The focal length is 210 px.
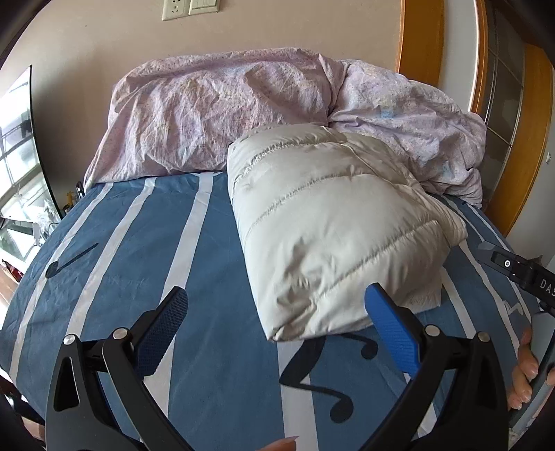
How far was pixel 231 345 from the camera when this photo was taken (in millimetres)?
183

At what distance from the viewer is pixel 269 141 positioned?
0.271 meters

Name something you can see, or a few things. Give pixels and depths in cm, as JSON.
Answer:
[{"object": "crumpled lilac duvet", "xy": [222, 111], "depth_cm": 36.9}, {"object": "blue striped bed sheet", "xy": [114, 264], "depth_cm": 23.6}]

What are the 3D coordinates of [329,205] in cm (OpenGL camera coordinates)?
(4.5, 1.8, -18.0)

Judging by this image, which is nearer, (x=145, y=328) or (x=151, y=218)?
(x=145, y=328)

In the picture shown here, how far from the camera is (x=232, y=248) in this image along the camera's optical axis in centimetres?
28.3

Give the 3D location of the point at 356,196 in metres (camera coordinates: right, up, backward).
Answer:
(0.071, 0.026, -0.181)

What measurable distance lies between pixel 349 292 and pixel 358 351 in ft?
0.308

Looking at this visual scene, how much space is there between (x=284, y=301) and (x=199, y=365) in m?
0.107

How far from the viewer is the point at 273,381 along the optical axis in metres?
0.158

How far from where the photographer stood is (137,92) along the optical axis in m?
0.354

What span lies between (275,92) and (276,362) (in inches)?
18.25

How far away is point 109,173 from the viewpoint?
38.5cm

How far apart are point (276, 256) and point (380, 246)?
8.6 centimetres

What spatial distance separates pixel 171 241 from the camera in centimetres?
28.2

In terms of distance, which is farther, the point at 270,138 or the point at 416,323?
the point at 270,138

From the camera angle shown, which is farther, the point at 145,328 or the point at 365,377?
the point at 365,377

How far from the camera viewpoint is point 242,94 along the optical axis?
36.6 cm
